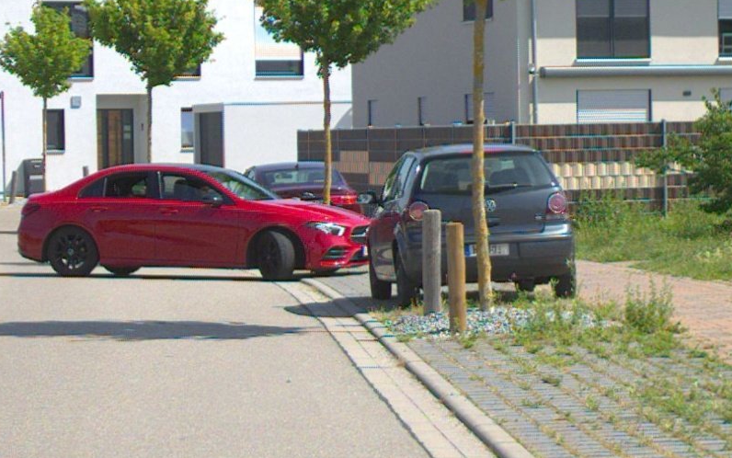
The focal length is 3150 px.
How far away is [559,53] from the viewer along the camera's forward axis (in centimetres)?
6482

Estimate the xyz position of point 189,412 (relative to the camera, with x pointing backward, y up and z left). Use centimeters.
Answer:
(-1810, -105, 101)

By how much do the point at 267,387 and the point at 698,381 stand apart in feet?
9.36

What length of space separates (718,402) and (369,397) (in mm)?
2569

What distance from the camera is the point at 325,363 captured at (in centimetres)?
2226

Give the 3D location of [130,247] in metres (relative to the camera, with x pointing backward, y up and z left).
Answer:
(-39.01, -0.23, 2.92)

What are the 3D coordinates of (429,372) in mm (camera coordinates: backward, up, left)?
(-21440, -968, -436)

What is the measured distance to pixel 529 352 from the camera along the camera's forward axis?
2230 centimetres

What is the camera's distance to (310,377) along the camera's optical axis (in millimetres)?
20836

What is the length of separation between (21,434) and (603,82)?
49.1m

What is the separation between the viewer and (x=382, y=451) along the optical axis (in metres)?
15.9

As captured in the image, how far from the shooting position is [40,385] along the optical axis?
65.7ft

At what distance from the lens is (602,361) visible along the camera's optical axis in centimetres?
2124

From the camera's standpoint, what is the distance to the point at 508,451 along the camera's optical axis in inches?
629

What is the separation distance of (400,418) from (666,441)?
266cm

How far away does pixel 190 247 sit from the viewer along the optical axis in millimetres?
38827

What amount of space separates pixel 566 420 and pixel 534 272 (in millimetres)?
11279
